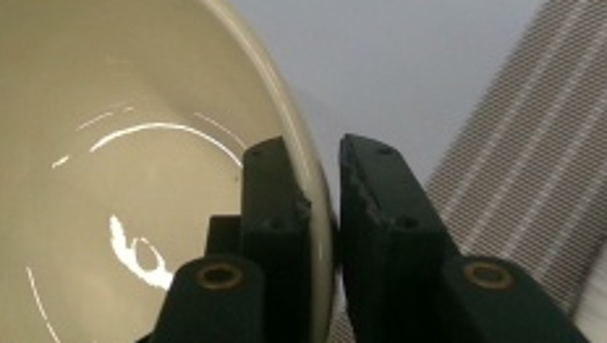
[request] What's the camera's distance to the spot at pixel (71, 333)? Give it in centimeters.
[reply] About 16.8 centimeters
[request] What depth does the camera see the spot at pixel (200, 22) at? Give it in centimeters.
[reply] About 10.4 centimeters
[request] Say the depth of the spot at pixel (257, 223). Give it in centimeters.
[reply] About 7.8 centimeters
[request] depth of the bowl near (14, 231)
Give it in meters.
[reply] About 0.165 meters
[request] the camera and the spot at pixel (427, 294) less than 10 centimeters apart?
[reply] Yes
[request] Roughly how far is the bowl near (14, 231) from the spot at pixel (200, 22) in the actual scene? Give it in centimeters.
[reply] About 10.1 centimeters
